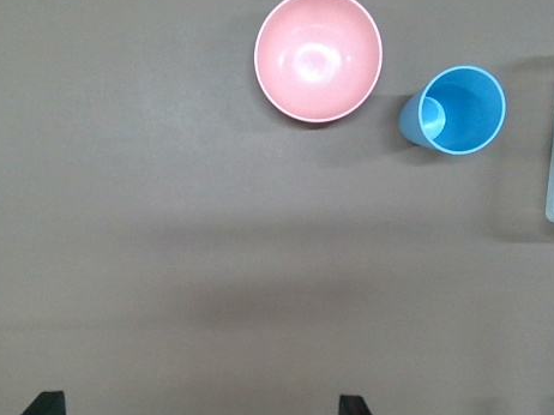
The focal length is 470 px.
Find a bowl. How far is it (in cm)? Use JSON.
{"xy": [318, 44], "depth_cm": 51.4}
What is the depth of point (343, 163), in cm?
55.1
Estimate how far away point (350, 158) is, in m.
0.550
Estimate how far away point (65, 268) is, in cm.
58.3
